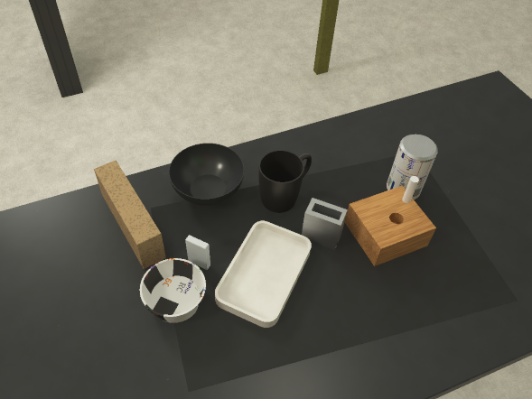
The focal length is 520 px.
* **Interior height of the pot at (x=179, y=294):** 38 mm
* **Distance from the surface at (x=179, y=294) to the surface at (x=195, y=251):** 76 mm
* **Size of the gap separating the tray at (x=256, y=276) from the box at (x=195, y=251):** 35 mm
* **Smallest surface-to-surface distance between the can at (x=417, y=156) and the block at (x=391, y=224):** 10 mm
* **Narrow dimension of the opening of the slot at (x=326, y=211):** 18 mm
